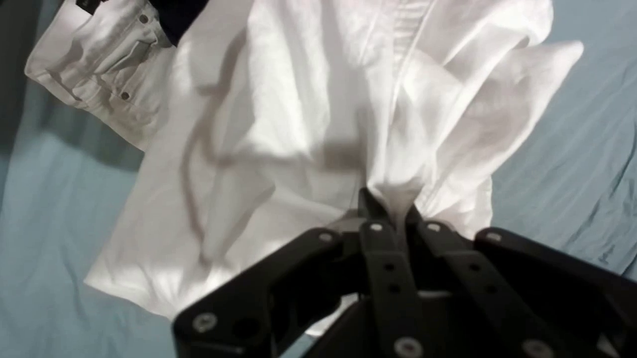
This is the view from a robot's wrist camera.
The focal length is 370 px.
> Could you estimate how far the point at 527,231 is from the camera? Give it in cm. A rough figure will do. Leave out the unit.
90
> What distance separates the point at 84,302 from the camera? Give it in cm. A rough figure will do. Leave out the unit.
60
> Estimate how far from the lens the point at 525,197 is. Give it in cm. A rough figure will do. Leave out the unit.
85
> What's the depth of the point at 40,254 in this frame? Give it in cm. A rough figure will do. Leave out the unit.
55
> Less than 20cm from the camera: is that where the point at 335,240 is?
Yes
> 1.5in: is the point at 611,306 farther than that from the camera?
Yes
